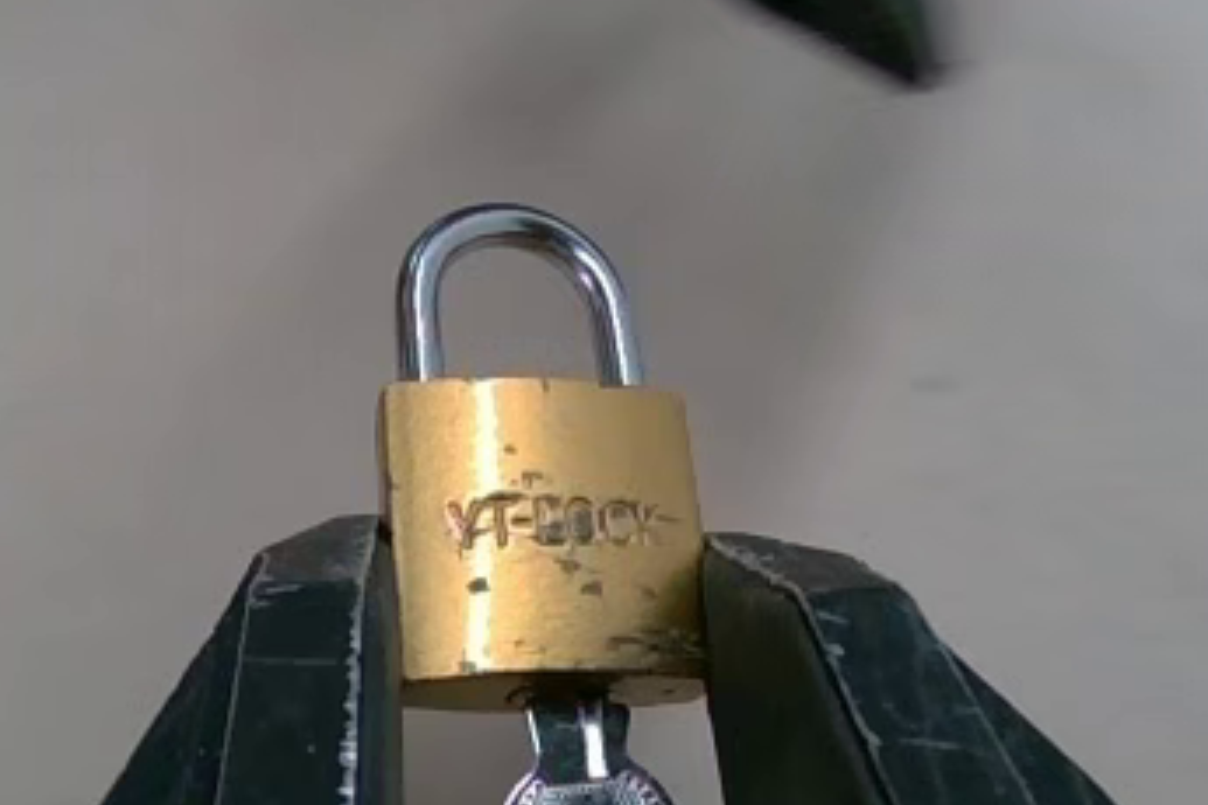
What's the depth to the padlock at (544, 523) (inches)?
4.0 inches
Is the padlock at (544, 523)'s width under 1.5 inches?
Yep
